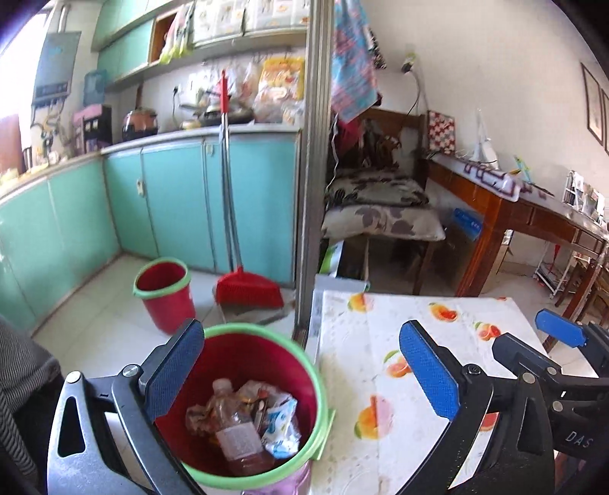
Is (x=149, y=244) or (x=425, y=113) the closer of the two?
(x=425, y=113)

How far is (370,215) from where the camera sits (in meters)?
0.87

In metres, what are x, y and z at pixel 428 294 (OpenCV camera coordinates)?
(0.723, 0.248, 1.164)

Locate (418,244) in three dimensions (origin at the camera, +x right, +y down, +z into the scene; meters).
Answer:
(0.644, -0.030, 1.156)

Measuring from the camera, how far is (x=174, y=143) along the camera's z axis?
89.0cm

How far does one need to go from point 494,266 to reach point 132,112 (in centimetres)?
244.7

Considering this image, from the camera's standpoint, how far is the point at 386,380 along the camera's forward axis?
0.973ft

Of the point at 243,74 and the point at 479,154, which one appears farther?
the point at 243,74

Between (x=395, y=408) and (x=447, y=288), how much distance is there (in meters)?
1.22

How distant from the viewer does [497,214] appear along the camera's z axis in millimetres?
459

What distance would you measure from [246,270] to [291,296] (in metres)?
0.26

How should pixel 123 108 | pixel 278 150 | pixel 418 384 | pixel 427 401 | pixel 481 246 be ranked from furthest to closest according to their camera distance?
pixel 123 108 > pixel 278 150 > pixel 481 246 > pixel 418 384 > pixel 427 401

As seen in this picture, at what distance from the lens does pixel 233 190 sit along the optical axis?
95.6cm

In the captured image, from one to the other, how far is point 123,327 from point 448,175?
1.61 meters

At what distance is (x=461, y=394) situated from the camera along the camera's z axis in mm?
54

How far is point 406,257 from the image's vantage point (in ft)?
4.37

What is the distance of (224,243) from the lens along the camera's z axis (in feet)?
3.61

